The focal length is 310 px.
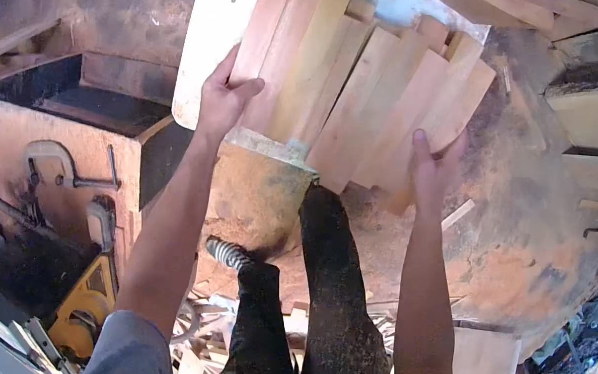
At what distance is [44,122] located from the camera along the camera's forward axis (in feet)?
1.455

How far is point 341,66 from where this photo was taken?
1.403 feet

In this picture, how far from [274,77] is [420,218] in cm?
30.7

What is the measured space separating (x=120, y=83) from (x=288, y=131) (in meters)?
0.871

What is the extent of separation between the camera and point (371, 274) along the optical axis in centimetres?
130.1

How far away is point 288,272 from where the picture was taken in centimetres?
139.2

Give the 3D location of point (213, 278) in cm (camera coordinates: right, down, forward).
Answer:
(-42.0, 45.9, 143.7)

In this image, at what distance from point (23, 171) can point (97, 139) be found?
34.4 centimetres

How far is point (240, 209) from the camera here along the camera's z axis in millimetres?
1210

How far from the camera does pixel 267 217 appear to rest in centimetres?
121.1

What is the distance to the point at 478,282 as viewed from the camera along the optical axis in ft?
4.260

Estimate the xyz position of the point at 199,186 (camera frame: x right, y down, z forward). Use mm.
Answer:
(-132, -1, 392)

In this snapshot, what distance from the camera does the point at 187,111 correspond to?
1.817 ft

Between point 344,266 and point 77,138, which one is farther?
point 344,266

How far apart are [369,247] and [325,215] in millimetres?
528

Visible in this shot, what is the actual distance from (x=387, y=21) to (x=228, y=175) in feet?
2.779

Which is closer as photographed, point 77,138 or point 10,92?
point 77,138

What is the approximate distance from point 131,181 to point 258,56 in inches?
12.21

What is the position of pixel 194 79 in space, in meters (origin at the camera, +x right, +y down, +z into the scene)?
(-0.191, -0.205, 0.525)

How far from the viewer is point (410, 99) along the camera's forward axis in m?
0.438
